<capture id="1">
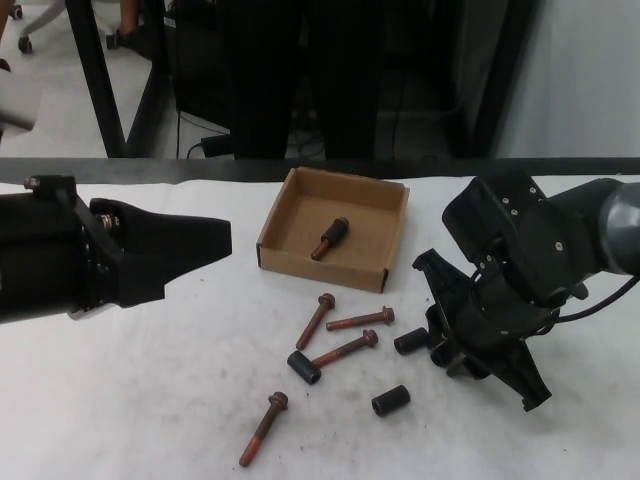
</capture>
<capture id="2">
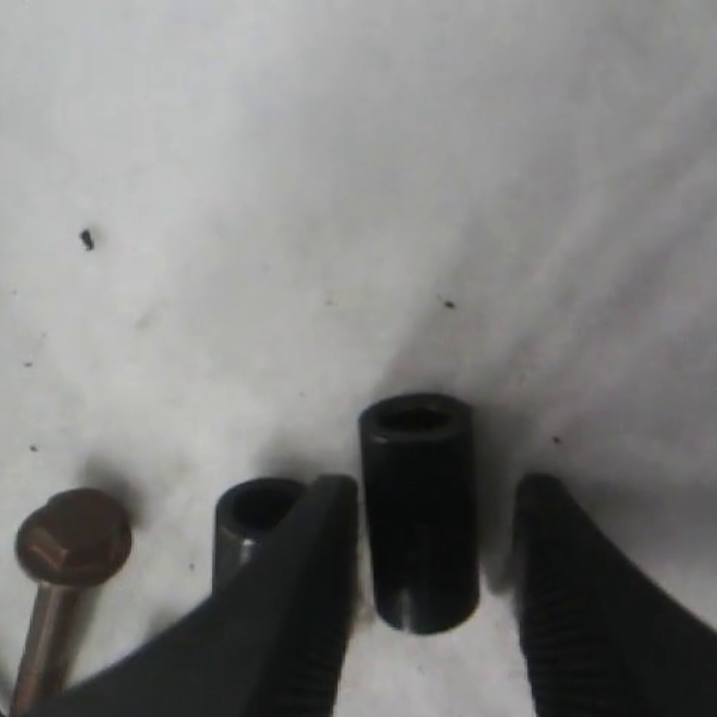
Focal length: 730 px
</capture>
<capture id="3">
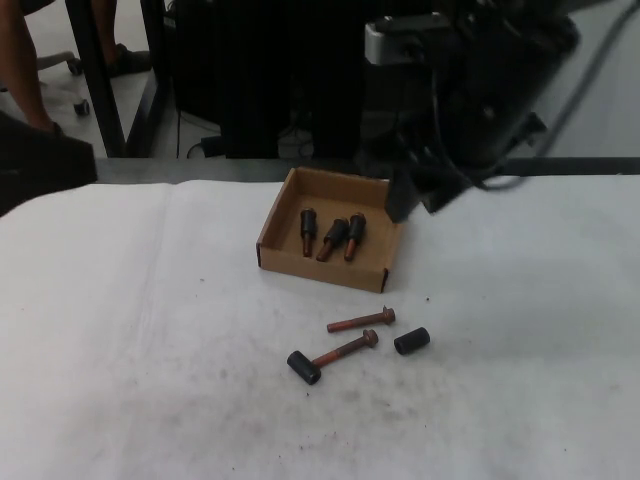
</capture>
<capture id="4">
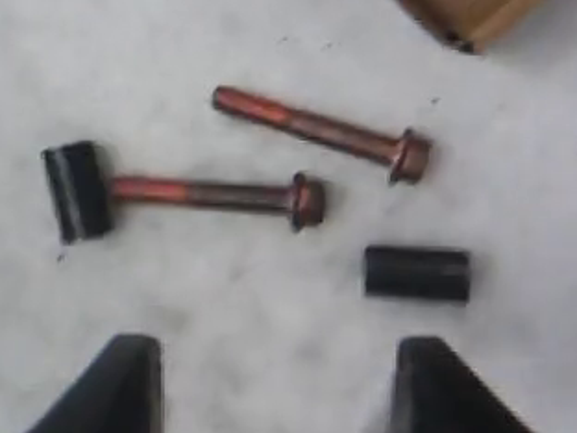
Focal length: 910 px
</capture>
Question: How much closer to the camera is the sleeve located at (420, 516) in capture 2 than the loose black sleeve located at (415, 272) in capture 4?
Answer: 17.8 cm

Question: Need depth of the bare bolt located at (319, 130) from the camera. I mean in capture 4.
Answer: Approx. 29.8 cm

